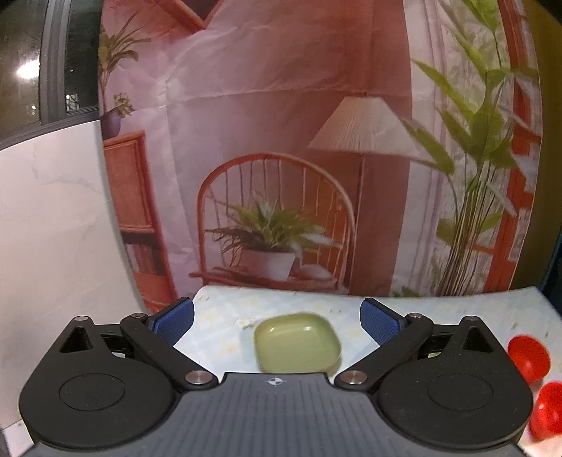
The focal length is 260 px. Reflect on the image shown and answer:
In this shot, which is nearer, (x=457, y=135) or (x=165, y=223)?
(x=457, y=135)

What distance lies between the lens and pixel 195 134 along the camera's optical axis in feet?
1.952

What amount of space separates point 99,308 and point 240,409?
114.6 centimetres

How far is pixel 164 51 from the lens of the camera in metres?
0.509

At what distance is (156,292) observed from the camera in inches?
33.88

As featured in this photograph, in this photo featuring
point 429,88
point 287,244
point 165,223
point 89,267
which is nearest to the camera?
point 429,88

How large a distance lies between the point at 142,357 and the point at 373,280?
662mm

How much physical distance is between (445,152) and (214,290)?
646 millimetres

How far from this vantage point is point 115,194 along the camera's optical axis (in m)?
0.729

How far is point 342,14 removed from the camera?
0.396 metres

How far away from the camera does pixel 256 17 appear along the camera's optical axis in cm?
43.7

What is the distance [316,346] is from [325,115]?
465mm

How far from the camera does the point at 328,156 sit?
0.548 m

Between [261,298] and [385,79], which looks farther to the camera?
[261,298]

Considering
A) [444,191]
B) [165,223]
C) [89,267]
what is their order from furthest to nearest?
[89,267] → [165,223] → [444,191]

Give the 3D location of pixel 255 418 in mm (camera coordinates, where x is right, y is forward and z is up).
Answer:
(-4, 46, -39)

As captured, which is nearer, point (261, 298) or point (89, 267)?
point (261, 298)

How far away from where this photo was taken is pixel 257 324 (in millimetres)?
480

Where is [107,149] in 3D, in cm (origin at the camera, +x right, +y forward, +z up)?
(-52.8, 66.8, 27.0)

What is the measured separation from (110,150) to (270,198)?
535 mm

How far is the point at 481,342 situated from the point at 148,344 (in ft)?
0.387

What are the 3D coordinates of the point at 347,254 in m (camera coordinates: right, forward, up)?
(0.179, 0.643, -0.046)

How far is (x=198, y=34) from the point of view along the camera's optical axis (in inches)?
18.81
